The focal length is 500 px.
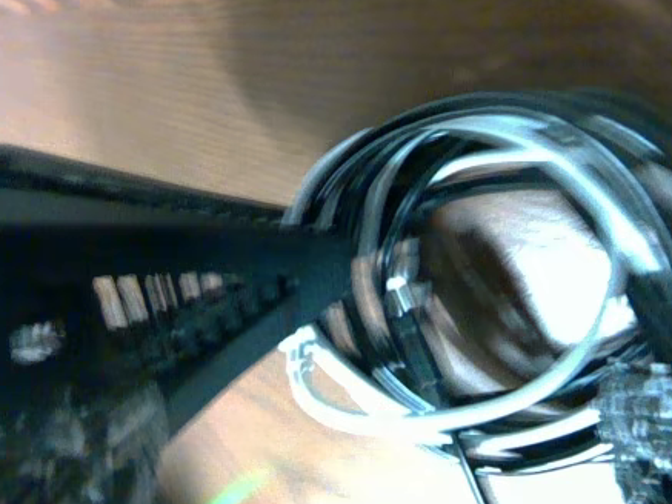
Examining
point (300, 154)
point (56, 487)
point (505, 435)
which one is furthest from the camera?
point (300, 154)

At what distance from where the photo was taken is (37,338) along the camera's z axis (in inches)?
3.26

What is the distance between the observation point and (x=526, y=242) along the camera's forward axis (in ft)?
0.387

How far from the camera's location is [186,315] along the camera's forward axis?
101 millimetres

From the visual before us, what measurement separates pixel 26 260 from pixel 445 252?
9.7 cm

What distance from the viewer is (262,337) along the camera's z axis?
107 millimetres

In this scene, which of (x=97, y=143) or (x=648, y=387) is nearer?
(x=648, y=387)

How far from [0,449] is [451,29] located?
12.2 centimetres

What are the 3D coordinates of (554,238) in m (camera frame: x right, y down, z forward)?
(0.051, -0.003, 0.113)

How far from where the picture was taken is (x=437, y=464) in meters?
0.167

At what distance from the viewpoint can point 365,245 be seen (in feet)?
0.404

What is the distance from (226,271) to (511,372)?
0.269 feet

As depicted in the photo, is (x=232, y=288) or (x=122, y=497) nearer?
(x=122, y=497)

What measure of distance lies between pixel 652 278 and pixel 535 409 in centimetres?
4.0

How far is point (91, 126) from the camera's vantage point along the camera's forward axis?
30.7 cm

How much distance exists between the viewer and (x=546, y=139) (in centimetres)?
9.0

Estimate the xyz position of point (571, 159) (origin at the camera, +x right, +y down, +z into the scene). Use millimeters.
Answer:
(44, -17, 89)

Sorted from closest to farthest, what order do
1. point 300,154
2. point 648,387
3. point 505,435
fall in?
point 648,387 < point 505,435 < point 300,154

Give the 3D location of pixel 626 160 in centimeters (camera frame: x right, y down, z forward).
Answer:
(5.2, -1.6, 8.5)

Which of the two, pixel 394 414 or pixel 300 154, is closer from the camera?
pixel 394 414

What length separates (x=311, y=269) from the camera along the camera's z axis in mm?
110

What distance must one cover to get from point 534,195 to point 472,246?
0.023m
